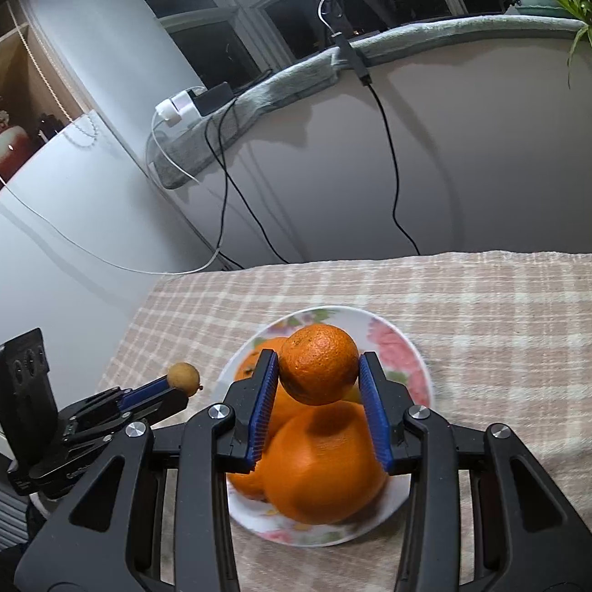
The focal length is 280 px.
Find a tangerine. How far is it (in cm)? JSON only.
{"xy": [319, 369], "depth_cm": 10.7}
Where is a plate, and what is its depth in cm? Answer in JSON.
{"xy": [398, 355], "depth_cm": 17.2}
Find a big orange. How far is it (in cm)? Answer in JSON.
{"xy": [323, 465], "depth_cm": 10.8}
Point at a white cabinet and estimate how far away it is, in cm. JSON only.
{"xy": [93, 182], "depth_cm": 38.7}
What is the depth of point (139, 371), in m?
0.350
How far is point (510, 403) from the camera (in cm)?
13.7
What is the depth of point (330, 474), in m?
0.104
